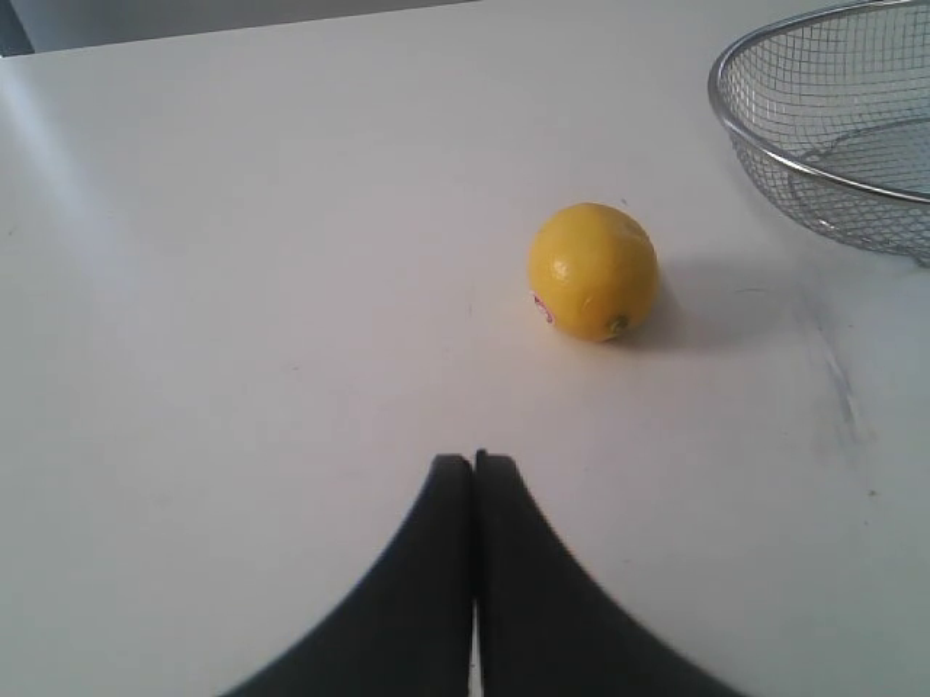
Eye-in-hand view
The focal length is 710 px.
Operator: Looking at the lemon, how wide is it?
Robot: About 5.4 centimeters.
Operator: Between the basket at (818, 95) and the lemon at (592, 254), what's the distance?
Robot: About 24.6 centimeters.
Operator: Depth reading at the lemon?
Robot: About 29.0 centimeters.
